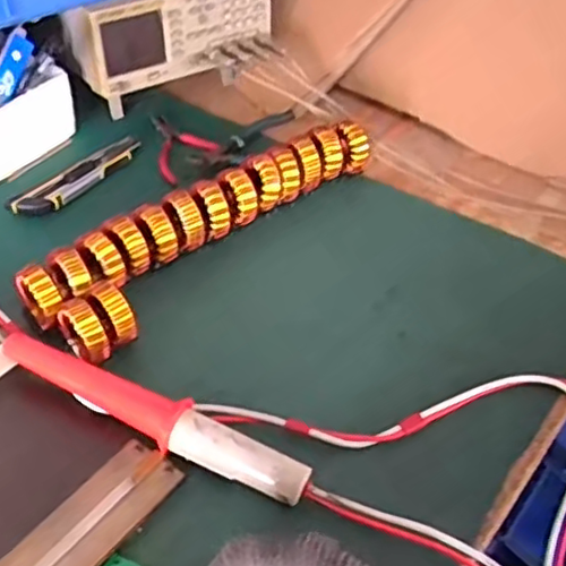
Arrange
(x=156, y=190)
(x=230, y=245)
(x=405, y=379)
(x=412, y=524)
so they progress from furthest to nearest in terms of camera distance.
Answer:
(x=156, y=190) > (x=230, y=245) > (x=405, y=379) > (x=412, y=524)

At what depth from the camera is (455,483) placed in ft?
1.64

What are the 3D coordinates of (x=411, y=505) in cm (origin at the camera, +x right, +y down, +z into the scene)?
(8.8, 15.3, 48.1)

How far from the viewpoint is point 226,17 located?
0.81m

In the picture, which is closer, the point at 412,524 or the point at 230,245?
the point at 412,524

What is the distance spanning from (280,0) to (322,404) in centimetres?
52.2

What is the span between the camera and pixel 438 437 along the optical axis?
524 mm

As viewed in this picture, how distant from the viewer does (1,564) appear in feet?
1.38

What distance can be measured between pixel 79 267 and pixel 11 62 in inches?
10.50

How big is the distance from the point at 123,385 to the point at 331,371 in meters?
0.19

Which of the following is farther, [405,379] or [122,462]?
[405,379]

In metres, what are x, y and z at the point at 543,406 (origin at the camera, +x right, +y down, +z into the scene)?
(0.202, 0.098, 0.564)

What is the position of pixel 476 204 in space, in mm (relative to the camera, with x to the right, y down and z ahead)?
(191, -75, 749)

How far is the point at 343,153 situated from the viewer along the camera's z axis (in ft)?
2.43

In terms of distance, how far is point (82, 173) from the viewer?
0.73m

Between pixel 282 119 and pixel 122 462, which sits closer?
pixel 122 462

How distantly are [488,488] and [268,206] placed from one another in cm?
32.9

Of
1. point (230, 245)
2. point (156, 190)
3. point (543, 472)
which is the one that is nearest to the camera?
point (230, 245)

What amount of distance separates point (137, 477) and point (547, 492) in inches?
22.91

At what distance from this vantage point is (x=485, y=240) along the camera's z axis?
688 mm

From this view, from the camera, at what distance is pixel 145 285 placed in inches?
25.39

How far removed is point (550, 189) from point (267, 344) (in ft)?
1.16

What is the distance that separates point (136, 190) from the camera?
0.73 metres
